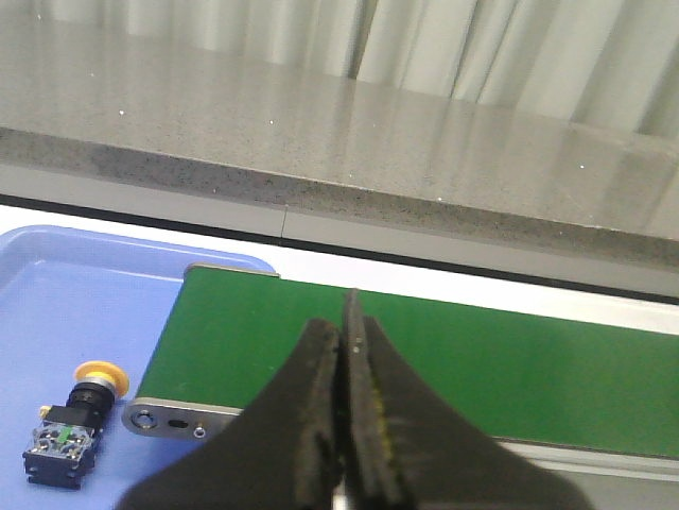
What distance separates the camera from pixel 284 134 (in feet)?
2.27

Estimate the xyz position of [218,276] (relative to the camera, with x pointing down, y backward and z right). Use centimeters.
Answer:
(3.5, -43.0, -10.0)

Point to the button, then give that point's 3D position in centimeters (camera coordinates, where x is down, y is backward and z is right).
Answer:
(71, 417), at (11.6, -33.5, -17.0)

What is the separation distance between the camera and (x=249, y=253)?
0.59 meters

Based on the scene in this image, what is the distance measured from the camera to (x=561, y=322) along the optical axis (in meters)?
0.47

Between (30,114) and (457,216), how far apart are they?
49.2cm

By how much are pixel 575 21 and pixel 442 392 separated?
89.5 centimetres

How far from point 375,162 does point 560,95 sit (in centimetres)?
60.4

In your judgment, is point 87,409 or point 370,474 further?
point 87,409

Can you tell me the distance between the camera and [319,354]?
92 mm

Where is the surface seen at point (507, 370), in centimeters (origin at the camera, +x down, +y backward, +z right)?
(10.4, -40.0, 12.7)

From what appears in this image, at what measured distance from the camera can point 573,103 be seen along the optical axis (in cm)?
107.9

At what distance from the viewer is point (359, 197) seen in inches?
23.31

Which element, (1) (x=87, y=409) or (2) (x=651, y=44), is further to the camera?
(2) (x=651, y=44)

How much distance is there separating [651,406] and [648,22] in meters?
0.86

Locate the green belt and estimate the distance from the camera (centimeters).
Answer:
(468, 360), 39.9 centimeters

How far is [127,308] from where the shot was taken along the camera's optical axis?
47.8 cm

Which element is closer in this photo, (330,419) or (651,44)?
(330,419)

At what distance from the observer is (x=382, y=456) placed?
67mm
